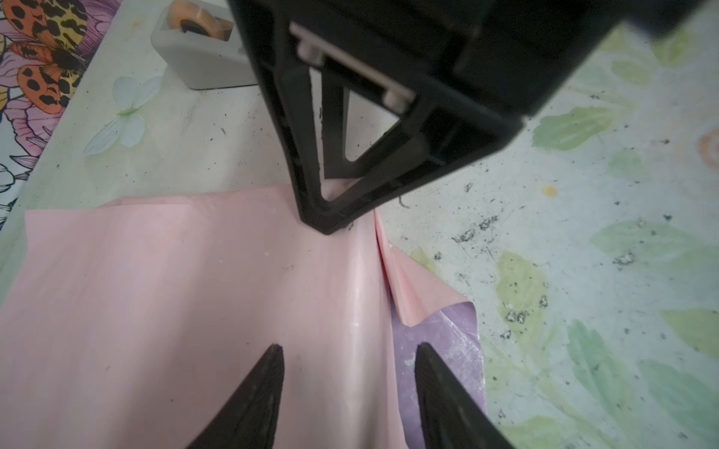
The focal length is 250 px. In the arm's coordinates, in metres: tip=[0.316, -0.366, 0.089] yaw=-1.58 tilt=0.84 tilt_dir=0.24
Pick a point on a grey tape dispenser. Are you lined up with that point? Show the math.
Grey tape dispenser: pixel (199, 51)
Spot straight below the gripper: (348, 362)
Gap right in the image ~ -0.149 m
Gap up in the image ~ 0.229 m
Image right, in the arm's axes = (cos(yaw), sin(yaw)) = (cos(-1.58), sin(-1.58)) = (-0.009, -1.000)
Image up, in the arm's axes = (-sin(yaw), cos(yaw)) = (1.000, -0.009)
Move = gap right * image right + gap up * image up = -0.149 * (-0.009, -1.000) + 0.229 * (1.000, -0.009) = (0.230, 0.147) m
Goal = tip + move = (0.316, -0.366) + (0.230, 0.147) = (0.546, -0.219) m
Length of the move = sqrt(0.230**2 + 0.147**2) = 0.273 m
Lined up (within 0.02 m)? 0.273 >= 0.02, so no
